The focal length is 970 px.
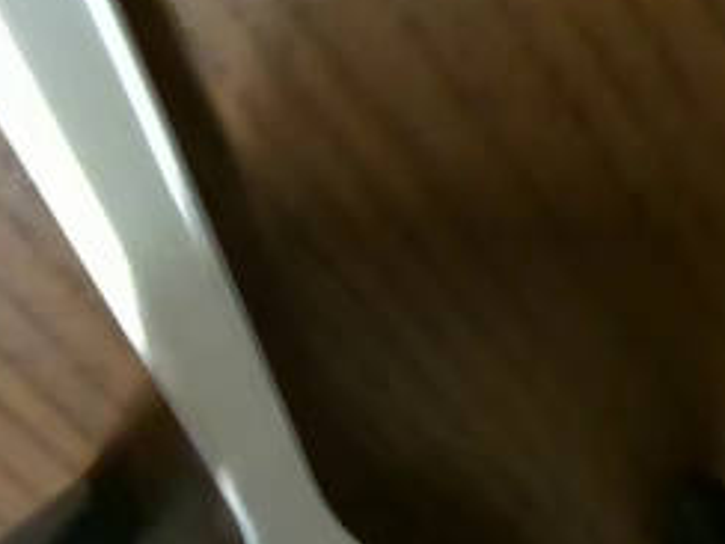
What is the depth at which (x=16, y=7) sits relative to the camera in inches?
2.66

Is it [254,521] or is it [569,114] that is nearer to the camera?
[569,114]

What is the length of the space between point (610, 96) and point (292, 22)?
0.024m

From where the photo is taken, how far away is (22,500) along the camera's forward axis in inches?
3.84

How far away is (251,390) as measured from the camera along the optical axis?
8.6 cm

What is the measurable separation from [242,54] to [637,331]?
0.133ft

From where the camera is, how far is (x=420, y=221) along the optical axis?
77 mm

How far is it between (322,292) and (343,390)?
0.036ft

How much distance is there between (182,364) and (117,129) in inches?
0.88

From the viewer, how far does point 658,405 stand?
0.286ft

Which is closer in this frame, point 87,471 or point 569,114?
point 569,114

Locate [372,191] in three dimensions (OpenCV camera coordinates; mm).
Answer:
(1, -6, 75)

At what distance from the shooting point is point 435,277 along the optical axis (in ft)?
0.262

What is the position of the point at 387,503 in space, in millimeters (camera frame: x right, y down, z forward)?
(3, 22, 96)

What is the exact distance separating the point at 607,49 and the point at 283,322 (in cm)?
3.5

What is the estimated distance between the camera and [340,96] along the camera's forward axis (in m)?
0.070

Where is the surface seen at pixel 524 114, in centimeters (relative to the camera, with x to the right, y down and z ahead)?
(1.2, -1.2, 7.1)

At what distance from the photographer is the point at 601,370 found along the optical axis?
3.35 inches

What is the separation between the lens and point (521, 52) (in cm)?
6.8
